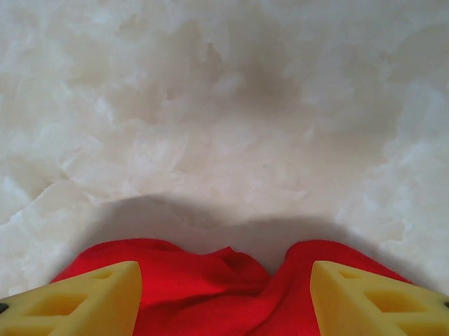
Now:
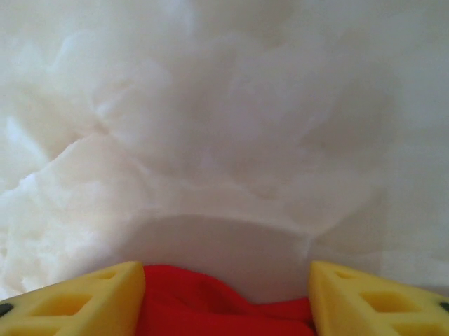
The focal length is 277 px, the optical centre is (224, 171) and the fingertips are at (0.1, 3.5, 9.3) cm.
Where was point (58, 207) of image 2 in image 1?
[37, 231]
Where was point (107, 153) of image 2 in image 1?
[69, 190]
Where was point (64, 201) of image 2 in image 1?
[41, 226]
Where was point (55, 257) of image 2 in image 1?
[34, 267]
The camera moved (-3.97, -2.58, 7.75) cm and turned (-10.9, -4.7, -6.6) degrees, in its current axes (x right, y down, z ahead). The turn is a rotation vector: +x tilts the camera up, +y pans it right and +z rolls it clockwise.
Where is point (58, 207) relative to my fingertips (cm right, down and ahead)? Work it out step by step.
In image 1: (37, 231)
Lens distortion: small
With the camera's turn undone = (37, 231) rotated by (10.9, 4.7, 6.6) degrees = (69, 157)
Parallax in y = 157 - 207 = -50 px
Pixels from centre = 157 - 171 = -14 px
Depth = (focal length * move down - pixels from centre * move ahead) / parallax = (277 * (-2.58) - (-14) * 7.75) / (-50) = (-714.66 - (-108.5)) / (-50) = -606.16 / (-50) = 12.1 cm
Right of the camera = (x - centre x) * depth / focal length = (58 - 224) * 12.1 / 277 = -7.3 cm
Down from the camera = (y - centre y) * depth / focal length = (207 - 171) * 12.1 / 277 = 1.6 cm
Offset = (right, down, depth) - fingertips = (-7.3, 1.6, 12.1) - (0.1, 3.5, 9.3) = (-7.4, -1.9, 2.8) cm
Between the fingers? no
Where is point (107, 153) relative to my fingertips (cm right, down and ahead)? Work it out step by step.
In image 1: (69, 190)
Lens distortion: small
With the camera's turn undone = (69, 190) rotated by (10.9, 4.7, 6.6) degrees = (98, 121)
Parallax in y = 121 - 153 = -32 px
Pixels from centre = 121 - 171 = -50 px
Depth = (focal length * move down - pixels from centre * move ahead) / parallax = (277 * (-2.58) - (-50) * 7.75) / (-32) = (-714.66 - (-387.5)) / (-32) = -327.16 / (-32) = 10.2 cm
Right of the camera = (x - centre x) * depth / focal length = (107 - 224) * 10.2 / 277 = -4.3 cm
Down from the camera = (y - centre y) * depth / focal length = (153 - 171) * 10.2 / 277 = -0.7 cm
Offset = (right, down, depth) - fingertips = (-4.3, -0.7, 10.2) - (0.1, 3.5, 9.3) = (-4.4, -4.2, 0.9) cm
Between the fingers? no
